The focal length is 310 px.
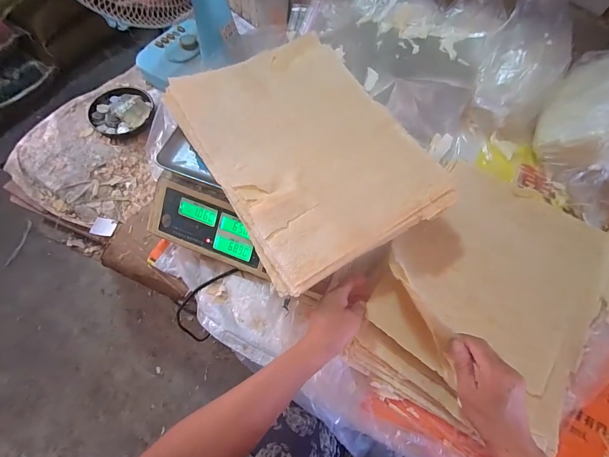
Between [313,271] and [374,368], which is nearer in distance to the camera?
[313,271]

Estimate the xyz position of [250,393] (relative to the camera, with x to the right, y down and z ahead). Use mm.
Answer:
(-59, 179, 341)

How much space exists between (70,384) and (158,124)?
2.521 ft

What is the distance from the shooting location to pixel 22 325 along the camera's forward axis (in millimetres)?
912

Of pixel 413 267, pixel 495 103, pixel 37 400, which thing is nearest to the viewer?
pixel 413 267

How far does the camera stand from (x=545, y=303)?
1.605 feet

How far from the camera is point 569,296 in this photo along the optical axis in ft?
1.628

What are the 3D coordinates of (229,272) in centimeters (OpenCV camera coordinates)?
(-12.5, 7.3, 51.9)

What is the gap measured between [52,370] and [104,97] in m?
0.750

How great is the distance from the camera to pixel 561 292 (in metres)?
0.499

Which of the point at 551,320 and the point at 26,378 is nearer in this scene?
the point at 551,320

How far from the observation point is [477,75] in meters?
0.637

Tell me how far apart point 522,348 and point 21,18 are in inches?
71.81

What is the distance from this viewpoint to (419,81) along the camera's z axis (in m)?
0.615

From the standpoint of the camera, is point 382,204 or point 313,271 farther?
point 382,204

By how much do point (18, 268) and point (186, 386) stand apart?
676 millimetres

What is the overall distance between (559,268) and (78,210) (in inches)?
34.28

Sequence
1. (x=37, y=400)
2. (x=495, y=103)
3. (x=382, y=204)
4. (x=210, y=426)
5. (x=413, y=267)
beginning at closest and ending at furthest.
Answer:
(x=210, y=426), (x=382, y=204), (x=413, y=267), (x=495, y=103), (x=37, y=400)

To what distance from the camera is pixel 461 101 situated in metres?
0.622

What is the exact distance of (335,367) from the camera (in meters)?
0.454

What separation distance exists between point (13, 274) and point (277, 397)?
1.099m

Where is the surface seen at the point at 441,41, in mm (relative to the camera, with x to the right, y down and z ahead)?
(298, -405, 678)

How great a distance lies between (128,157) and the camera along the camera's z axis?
0.656 metres
